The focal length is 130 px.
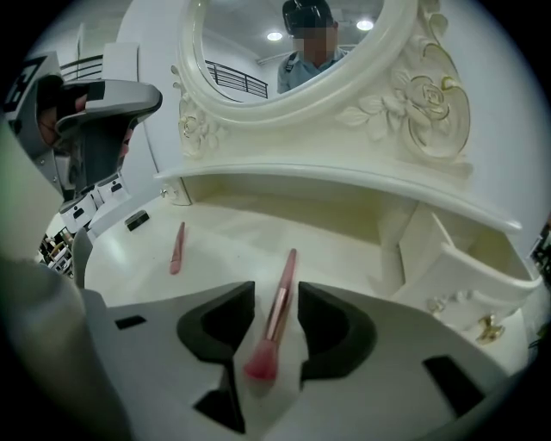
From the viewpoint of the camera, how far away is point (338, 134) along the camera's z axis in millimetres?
168

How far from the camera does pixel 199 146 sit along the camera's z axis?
30.6cm

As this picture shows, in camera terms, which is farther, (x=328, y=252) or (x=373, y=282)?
(x=328, y=252)

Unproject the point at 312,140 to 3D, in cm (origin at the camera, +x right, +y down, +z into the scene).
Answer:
(6.0, -12.8, 19.2)

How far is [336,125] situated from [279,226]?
0.584ft

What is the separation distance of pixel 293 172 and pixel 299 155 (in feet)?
0.394

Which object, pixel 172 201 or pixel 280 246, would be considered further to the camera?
pixel 172 201

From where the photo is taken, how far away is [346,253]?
0.438 ft

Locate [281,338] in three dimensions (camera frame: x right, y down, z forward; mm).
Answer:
(4, 89, 75)

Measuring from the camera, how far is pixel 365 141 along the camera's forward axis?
154 millimetres

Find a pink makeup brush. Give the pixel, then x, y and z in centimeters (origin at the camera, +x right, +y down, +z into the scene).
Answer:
[277,310], at (0.1, 7.4, 9.1)

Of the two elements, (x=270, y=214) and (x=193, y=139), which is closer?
(x=270, y=214)

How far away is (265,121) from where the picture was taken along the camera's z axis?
0.194m

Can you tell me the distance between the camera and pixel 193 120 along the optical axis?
258mm

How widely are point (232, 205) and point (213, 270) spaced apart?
0.504 ft

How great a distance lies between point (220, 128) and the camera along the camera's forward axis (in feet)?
0.825

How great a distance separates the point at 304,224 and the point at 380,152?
0.525ft

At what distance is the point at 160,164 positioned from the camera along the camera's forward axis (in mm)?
654
